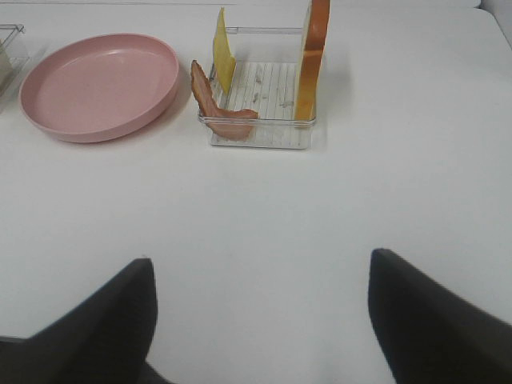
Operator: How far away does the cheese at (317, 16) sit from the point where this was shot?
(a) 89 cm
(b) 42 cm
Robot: b
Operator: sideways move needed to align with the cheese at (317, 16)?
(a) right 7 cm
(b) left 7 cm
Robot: a
